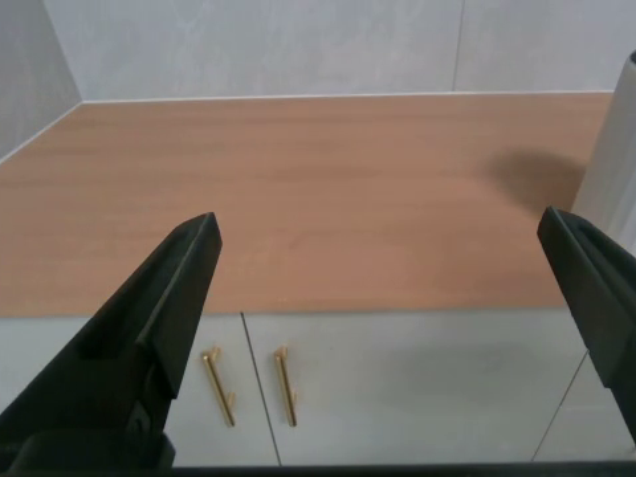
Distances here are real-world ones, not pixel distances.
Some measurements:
spatial distance the spot at pixel (535, 215) to the spot at pixel (518, 306) - 15.2 centimeters
the spot at pixel (306, 441) camera depth - 65.4 centimeters
closer to camera (the spot at pixel (78, 28) vs the spot at pixel (244, 281)) - The spot at pixel (244, 281)
the spot at pixel (565, 155) depth (from camera) - 64.1 centimeters
more distant of the spot at pixel (518, 306) / the spot at pixel (590, 74) - The spot at pixel (590, 74)
the spot at pixel (78, 28) → the spot at pixel (306, 441) length - 87.0 centimeters
depth of the spot at pixel (535, 215) - 50.7 centimeters
